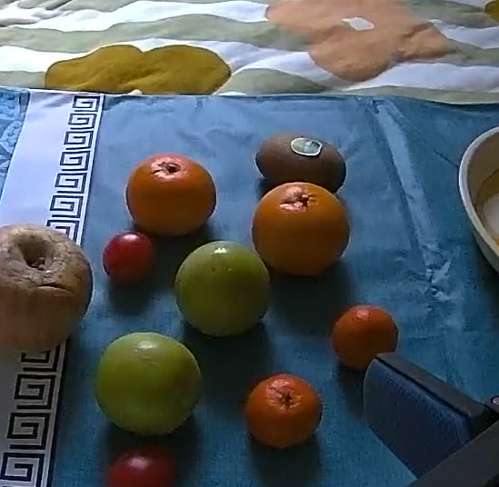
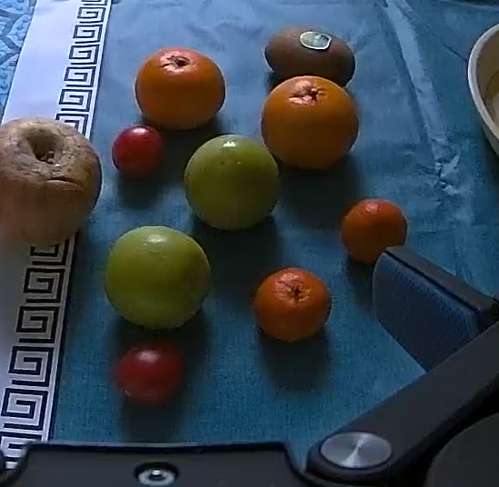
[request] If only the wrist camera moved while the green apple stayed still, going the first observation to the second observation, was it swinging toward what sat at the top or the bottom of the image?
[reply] The bottom.
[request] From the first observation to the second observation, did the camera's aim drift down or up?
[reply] Down.
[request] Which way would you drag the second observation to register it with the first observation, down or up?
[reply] Down.
